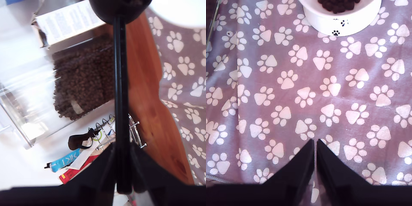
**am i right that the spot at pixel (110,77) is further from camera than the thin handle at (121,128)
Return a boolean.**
true

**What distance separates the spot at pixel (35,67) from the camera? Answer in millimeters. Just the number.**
493

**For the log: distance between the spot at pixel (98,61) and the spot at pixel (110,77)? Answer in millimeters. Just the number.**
51

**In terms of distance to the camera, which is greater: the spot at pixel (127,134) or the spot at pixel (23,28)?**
spot at pixel (23,28)

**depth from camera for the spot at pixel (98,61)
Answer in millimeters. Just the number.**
422

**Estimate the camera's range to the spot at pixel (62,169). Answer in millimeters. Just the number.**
475

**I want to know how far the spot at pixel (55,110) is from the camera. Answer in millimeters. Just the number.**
525

